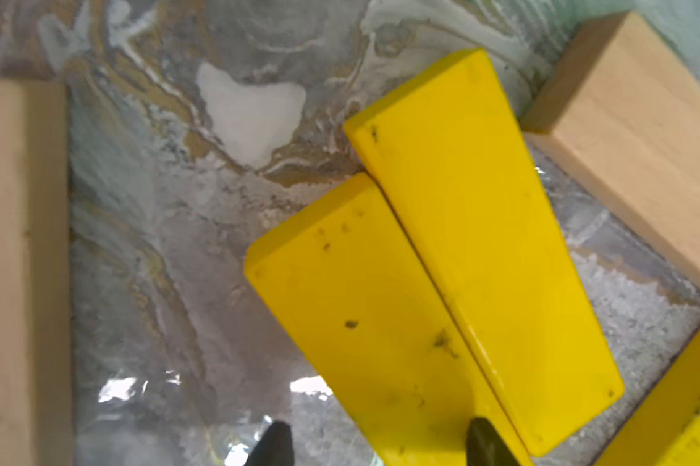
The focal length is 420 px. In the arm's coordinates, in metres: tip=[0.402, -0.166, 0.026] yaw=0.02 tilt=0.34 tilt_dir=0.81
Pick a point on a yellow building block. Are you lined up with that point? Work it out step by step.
Yellow building block: at (437, 136)
Spot straight below the gripper: (381, 437)
Gap right in the picture ≈ 0.010 m
Gap up in the picture ≈ 0.064 m
Picture right, in the arm's axes = (cos(yaw), sin(yaw)) = (cos(0.02), sin(0.02)) = (1.000, 0.020)
Picture up, in the arm's axes = (-sin(yaw), cos(yaw)) = (-0.020, 1.000)
Move = gap right × picture right + gap up × picture up = 0.010 × (1.000, 0.020) + 0.064 × (-0.020, 1.000) = (0.009, 0.064) m
New position = tip + move = (0.402, -0.166) + (0.009, 0.064) = (0.411, -0.102) m
Distance to move = √(0.009² + 0.064²) = 0.065 m
Lined up (within 0.02 m)? 0.065 ≥ 0.02, so no
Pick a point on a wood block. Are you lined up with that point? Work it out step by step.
Wood block: at (622, 118)
Spot straight below the gripper: (381, 437)
Gap right in the picture ≈ 0.053 m
Gap up in the picture ≈ 0.066 m
Picture right, in the arm's axes = (cos(yaw), sin(yaw)) = (cos(0.02), sin(0.02)) = (1.000, 0.020)
Picture up, in the arm's axes = (-sin(yaw), cos(yaw)) = (-0.020, 1.000)
Move = gap right × picture right + gap up × picture up = 0.053 × (1.000, 0.020) + 0.066 × (-0.020, 1.000) = (0.052, 0.067) m
New position = tip + move = (0.402, -0.166) + (0.052, 0.067) = (0.454, -0.099) m
Distance to move = √(0.052² + 0.067²) = 0.085 m
Lined up (within 0.02 m)? 0.085 ≥ 0.02, so no
